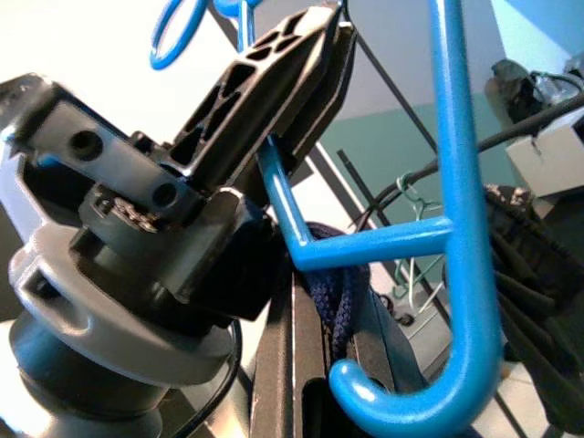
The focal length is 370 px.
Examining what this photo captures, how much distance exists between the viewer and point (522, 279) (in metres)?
0.627

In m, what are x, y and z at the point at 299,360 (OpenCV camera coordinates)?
(0.001, 0.025, 0.062)

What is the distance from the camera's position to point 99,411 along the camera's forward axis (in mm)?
120

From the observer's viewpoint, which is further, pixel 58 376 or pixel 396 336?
pixel 58 376

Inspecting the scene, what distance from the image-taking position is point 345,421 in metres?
0.060

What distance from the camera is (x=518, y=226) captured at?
2.080 feet

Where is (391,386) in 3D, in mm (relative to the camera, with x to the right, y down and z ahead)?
(16, 29, 61)

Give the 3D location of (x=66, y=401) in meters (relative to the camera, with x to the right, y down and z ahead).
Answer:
(-0.073, 0.059, 0.116)

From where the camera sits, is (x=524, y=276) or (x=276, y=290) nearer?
(x=276, y=290)

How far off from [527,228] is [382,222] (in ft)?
1.007

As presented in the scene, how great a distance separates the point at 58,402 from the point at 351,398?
10.6 cm

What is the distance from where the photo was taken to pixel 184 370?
102mm

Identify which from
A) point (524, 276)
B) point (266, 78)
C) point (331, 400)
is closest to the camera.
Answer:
point (331, 400)

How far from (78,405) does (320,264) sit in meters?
0.100

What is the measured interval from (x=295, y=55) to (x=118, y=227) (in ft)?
0.197

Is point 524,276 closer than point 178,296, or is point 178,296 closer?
point 178,296

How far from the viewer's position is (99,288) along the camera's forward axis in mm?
96

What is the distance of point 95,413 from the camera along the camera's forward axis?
12.0cm

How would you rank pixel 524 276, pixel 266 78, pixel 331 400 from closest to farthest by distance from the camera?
pixel 331 400, pixel 266 78, pixel 524 276

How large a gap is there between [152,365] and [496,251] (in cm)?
66.3

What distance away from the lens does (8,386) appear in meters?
0.116

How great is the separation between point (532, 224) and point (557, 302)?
0.463 feet

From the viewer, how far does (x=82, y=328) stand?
0.303ft
